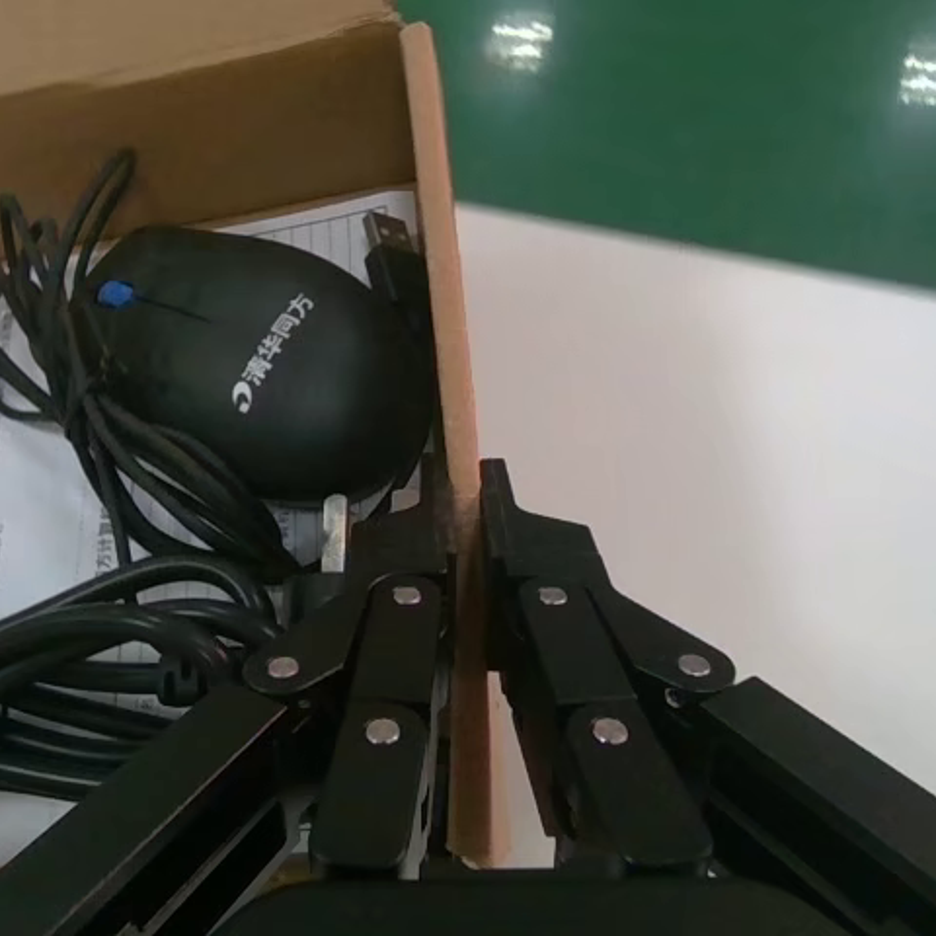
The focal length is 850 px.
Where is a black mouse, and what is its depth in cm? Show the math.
Pixel: (266, 359)
Endpoints: (202, 442), (322, 259)
Span in pixels = sqrt((322 - 202)^2 + (442 - 259)^2) = 219 px
Real span ≈ 5.0 cm
Distance from the camera = focal length * real span / span in pixels = 850 * 5.0 / 219 = 19.4 cm
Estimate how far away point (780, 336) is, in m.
0.290
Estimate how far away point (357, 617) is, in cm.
11.3
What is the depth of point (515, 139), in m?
0.348
